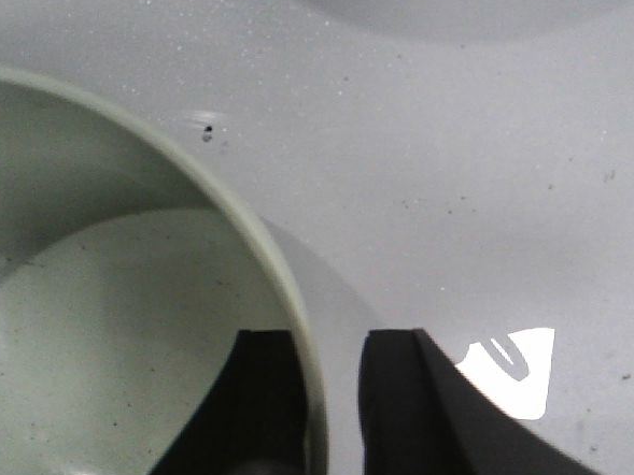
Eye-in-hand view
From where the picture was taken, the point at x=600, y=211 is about 14.2 cm away.
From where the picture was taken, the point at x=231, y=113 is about 15.0 cm away.
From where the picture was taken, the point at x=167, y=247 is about 15.4 cm away.
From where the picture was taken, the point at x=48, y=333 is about 16.3 cm away.
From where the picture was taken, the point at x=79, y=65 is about 15.3 cm away.
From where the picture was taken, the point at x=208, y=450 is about 7.7 cm away.
